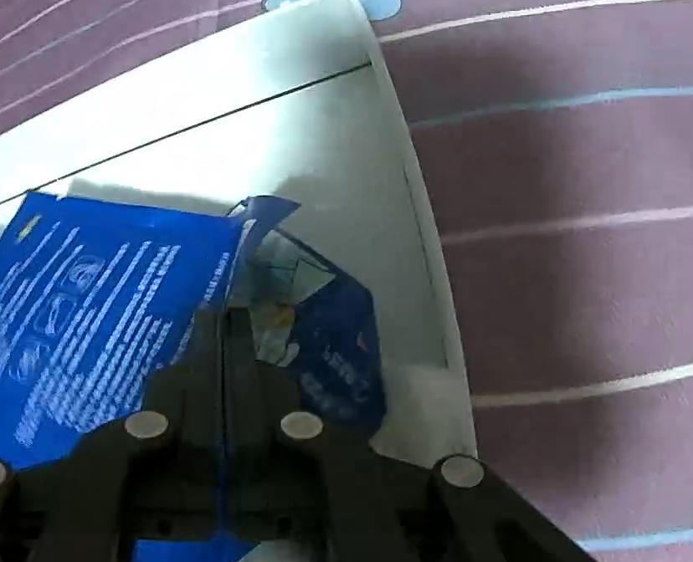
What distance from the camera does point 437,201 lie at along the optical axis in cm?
15.5

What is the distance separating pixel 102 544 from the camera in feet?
0.18

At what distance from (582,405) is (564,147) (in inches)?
2.98

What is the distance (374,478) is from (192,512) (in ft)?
0.09

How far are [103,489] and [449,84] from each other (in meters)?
0.16

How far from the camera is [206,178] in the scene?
18.2 centimetres

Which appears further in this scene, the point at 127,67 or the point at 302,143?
the point at 127,67

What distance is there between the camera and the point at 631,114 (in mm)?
143

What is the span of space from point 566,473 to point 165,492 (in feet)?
0.32

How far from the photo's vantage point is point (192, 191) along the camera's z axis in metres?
0.18

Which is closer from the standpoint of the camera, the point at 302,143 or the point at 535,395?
the point at 535,395

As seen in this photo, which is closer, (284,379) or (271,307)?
(284,379)

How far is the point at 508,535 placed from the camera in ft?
0.22

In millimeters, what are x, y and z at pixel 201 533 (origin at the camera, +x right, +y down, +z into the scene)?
(-21, 42, 74)

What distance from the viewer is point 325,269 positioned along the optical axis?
12.4cm

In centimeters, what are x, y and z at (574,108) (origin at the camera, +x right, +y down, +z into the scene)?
(7.7, -5.1, 15.0)

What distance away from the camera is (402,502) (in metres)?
0.08
